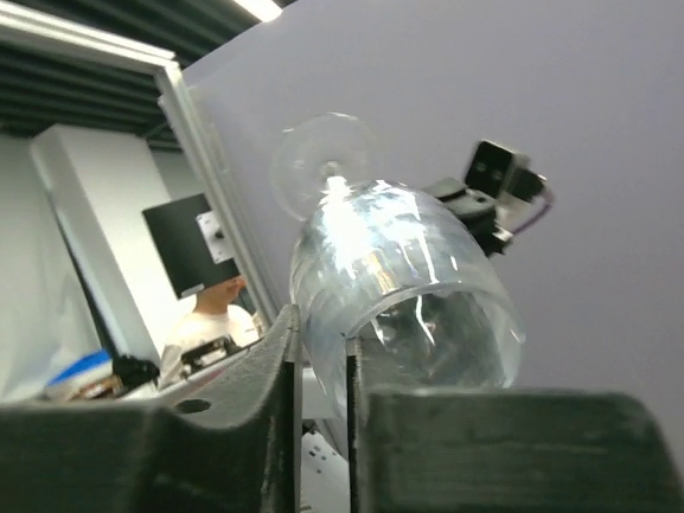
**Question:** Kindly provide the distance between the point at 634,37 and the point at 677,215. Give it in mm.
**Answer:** Straight line: 235 mm.

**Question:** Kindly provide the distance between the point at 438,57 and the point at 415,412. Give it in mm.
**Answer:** Straight line: 728 mm.

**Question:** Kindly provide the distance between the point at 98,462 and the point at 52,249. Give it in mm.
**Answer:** Straight line: 3759 mm.

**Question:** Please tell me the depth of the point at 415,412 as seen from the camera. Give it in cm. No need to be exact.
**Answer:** About 3 cm.

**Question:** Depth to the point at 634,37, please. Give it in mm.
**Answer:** It's roughly 581 mm from the lens.

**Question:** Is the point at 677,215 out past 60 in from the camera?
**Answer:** nope

